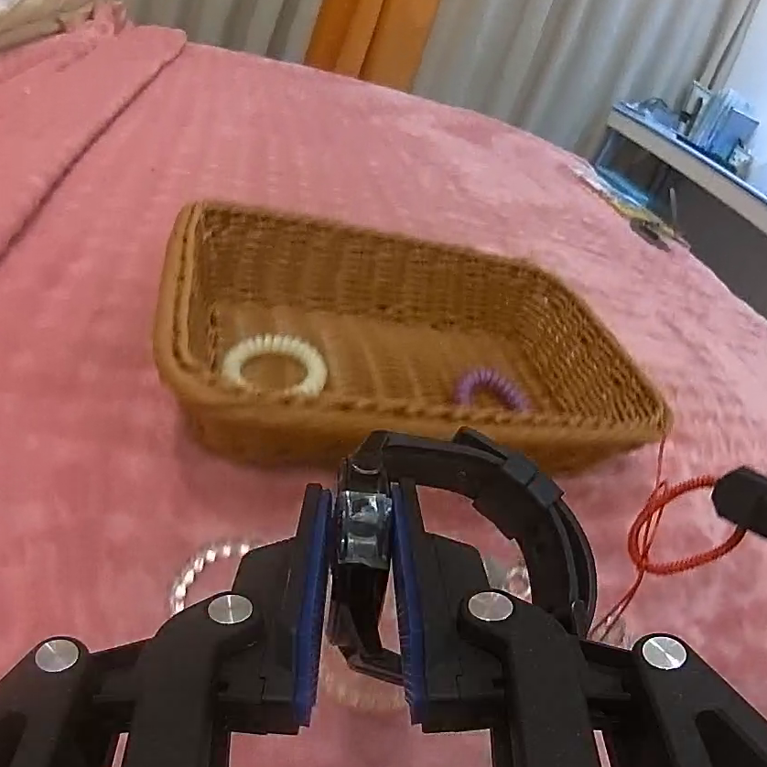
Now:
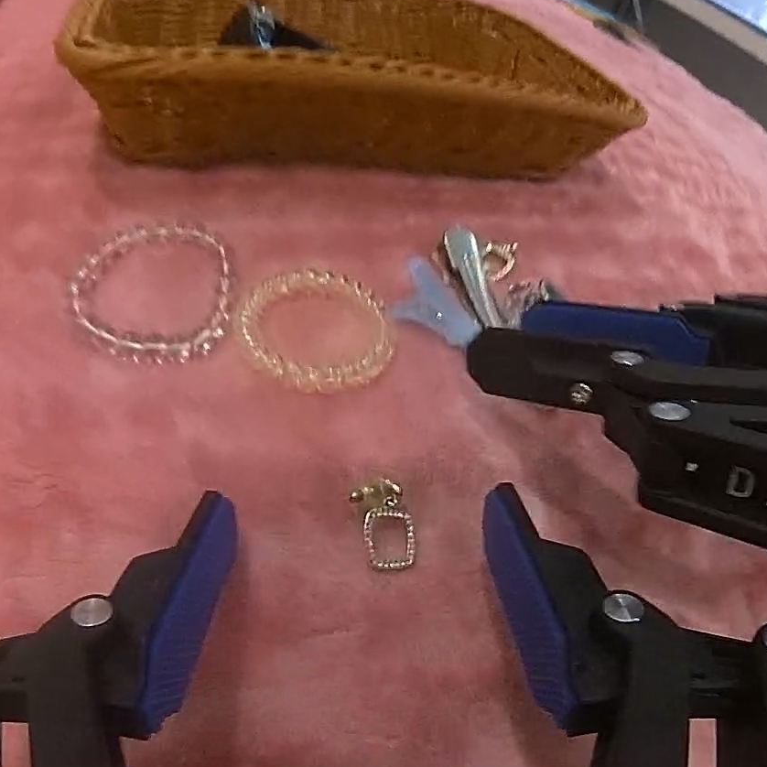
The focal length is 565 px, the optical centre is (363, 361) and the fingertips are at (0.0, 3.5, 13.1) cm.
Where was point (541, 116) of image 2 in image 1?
[580, 445]
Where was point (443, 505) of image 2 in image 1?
out of view
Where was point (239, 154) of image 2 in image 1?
[312, 461]
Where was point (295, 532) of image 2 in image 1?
out of view
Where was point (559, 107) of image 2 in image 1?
[597, 439]
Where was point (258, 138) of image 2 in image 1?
[330, 450]
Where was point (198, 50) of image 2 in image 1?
[292, 395]
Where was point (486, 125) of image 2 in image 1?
[530, 449]
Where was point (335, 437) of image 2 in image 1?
[380, 749]
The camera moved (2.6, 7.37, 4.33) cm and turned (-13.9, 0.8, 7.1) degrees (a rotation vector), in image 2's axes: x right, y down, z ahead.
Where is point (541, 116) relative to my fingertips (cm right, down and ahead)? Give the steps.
Same point in image 1: (580, 445)
Lens distortion: too large to triangulate
Depth by eye ≈ 23.1 cm
Right of the camera ≈ 8.1 cm
Down from the camera ≈ -11.2 cm
From the fingertips = (right, down, depth) − fingertips = (8.1, -11.2, 23.1) − (0.0, 3.5, 13.1) = (8.1, -14.7, 10.0) cm
Between the fingers? no
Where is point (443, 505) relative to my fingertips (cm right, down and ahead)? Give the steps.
Same point in image 1: out of view, so can't triangulate
Depth by eye ≈ 14.5 cm
Right of the camera = (x − centre x) × depth / focal length = (443 − 363) × 14.5 / 565 = 2.1 cm
Down from the camera = (y − centre y) × depth / focal length = (505 − 361) × 14.5 / 565 = 3.7 cm
From the fingertips = (right, down, depth) − fingertips = (2.1, 3.7, 14.5) − (0.0, 3.5, 13.1) = (2.1, 0.2, 1.4) cm
Between the fingers? maybe
